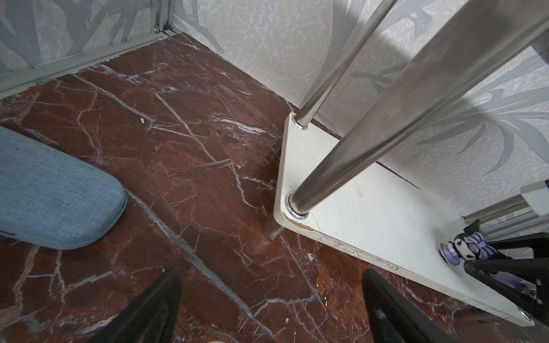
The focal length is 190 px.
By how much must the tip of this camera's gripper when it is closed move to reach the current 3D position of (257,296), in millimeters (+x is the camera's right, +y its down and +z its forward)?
(-16, 72, 108)

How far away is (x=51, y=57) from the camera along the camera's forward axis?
0.292m

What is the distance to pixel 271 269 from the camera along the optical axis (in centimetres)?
22.6

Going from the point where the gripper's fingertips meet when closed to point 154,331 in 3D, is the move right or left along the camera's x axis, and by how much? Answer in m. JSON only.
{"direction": "left", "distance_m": 0.048}

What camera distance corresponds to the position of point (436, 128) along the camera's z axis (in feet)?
1.719

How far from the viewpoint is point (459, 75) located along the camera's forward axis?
9.9 cm

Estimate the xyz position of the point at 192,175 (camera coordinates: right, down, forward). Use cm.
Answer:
(-10.4, 0.6, 24.5)

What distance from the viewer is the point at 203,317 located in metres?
0.170

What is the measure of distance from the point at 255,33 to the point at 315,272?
48.6cm

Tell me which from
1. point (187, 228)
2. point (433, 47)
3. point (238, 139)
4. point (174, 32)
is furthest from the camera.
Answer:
point (174, 32)

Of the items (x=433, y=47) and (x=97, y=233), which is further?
(x=97, y=233)

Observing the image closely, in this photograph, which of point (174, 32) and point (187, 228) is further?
point (174, 32)

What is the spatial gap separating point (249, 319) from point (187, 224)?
10.9 centimetres

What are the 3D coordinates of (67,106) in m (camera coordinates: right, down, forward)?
(-0.234, -0.068, 0.218)

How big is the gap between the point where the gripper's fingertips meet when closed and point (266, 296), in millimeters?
135

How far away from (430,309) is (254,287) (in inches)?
12.51

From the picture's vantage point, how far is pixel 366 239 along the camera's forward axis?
0.236 meters

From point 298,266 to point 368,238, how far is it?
0.306ft

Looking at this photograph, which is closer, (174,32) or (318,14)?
(318,14)

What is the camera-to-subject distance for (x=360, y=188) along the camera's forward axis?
0.981ft

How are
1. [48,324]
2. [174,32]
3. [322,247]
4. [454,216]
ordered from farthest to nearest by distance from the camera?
[174,32]
[454,216]
[322,247]
[48,324]

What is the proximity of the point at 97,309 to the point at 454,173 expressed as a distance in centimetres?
83.3

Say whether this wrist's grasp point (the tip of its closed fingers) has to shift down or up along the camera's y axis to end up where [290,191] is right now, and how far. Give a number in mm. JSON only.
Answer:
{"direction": "up", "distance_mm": 28}

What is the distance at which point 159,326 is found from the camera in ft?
0.263

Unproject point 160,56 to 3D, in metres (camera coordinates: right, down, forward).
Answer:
(-0.207, -0.194, 0.351)

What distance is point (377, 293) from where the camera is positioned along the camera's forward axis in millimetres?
80
